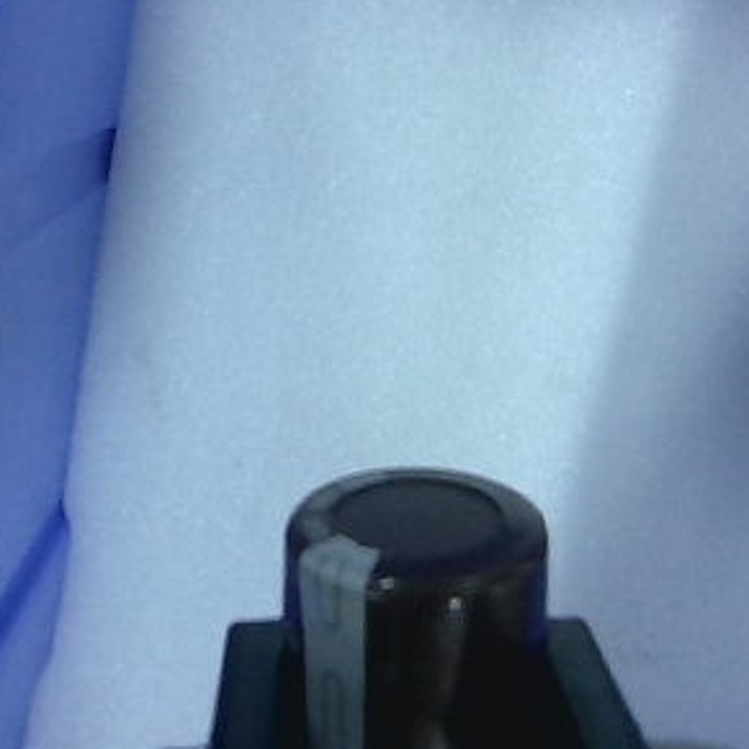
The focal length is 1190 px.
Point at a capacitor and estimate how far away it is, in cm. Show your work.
Location: (418, 567)
Opposite edges: (297, 669), (541, 669)
Span in the image = 541 - 297 = 244 px
Real span ~ 2.9 cm
Distance = focal length * real span / span in the image = 1190 * 2.9 / 244 = 14.1 cm
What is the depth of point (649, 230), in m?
0.27
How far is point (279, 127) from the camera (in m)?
0.26
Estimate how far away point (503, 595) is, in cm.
13.0
